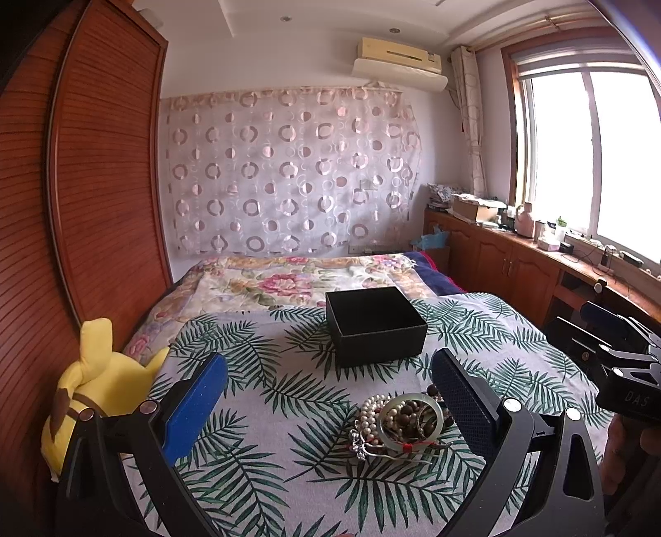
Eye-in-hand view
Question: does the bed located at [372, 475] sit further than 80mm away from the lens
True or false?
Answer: True.

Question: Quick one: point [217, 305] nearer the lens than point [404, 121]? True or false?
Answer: True.

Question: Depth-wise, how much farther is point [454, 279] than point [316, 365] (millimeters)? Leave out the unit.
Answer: 1556

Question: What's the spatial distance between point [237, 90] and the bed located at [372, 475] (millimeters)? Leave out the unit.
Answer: 2427

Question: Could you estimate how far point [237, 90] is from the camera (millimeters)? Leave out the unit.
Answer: 1596

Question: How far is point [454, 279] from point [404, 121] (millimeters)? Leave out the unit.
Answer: 1465

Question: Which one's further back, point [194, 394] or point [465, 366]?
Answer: point [465, 366]

